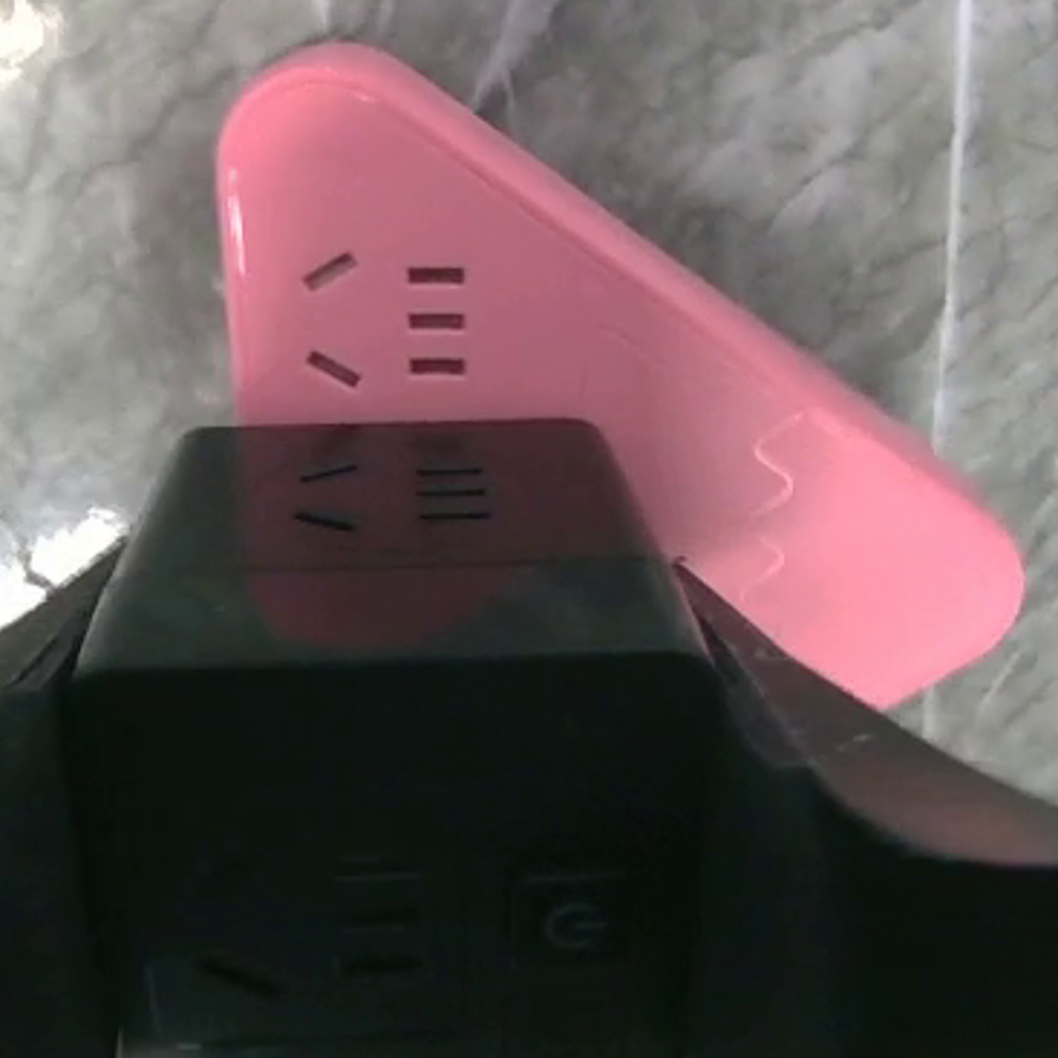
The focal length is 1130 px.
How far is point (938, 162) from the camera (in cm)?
19.8
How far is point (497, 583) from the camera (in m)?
0.108
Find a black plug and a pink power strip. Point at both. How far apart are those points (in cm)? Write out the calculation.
Black plug: at (399, 704), depth ≈ 9.6 cm
Pink power strip: at (419, 266), depth ≈ 14.7 cm
Gap across the image ≈ 4.5 cm
Depth gap = 14.7 - 9.6 = 5.1 cm
Total distance = sqrt(gap across the image^2 + depth gap^2) = sqrt(4.5^2 + 5.1^2) = 6.8 cm
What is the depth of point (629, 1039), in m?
0.092
